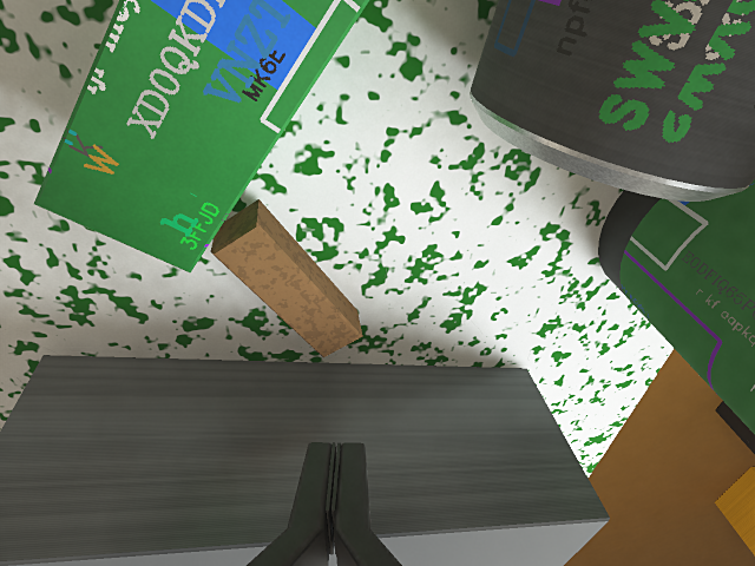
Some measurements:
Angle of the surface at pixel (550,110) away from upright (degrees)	33°
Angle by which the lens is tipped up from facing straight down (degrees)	39°
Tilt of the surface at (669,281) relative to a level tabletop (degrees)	90°
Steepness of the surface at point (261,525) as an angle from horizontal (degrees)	90°
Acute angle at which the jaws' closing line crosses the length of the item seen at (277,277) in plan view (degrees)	59°
